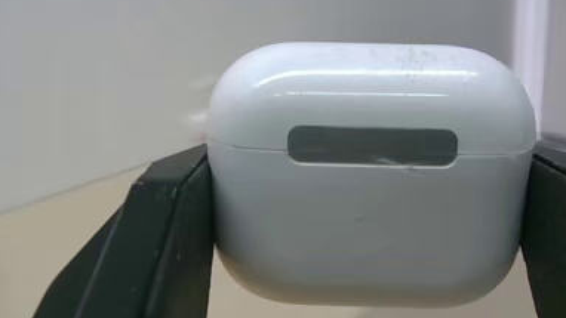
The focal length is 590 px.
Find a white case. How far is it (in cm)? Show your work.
Position in the image: (371, 164)
Edge pixels: (213, 170), (527, 178)
Size in pixels = √((527 − 213)² + (178 − 170)²) = 314 px
Physical size ≈ 4.6 cm
Distance from the camera = focal length × physical size / size in pixels = 590 × 4.6 / 314 = 8.6 cm
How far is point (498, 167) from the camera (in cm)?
8.4
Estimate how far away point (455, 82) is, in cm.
8.2
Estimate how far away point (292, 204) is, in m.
0.086
